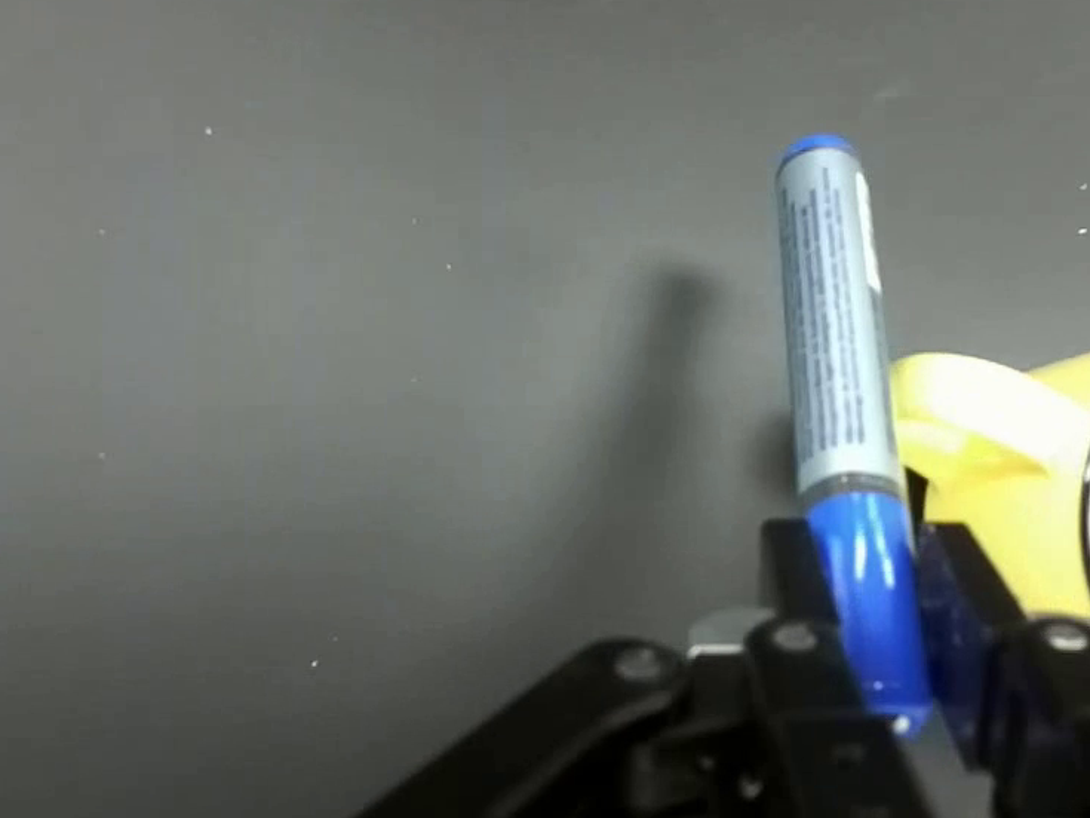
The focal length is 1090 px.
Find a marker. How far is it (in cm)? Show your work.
Position in the image: (853, 499)
Endpoints: (795, 442), (894, 429)
Size in the image = √((894 - 795)² + (442 - 429)²) = 100 px
True size ≈ 1.7 cm
Distance from the camera = focal length × true size / size in the image = 1090 × 1.7 / 100 = 18.5 cm
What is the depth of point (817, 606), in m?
0.138
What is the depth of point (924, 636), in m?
0.165
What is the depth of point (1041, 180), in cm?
31.5
